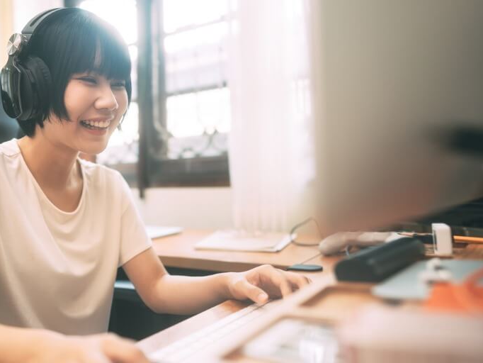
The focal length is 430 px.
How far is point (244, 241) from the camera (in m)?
1.222
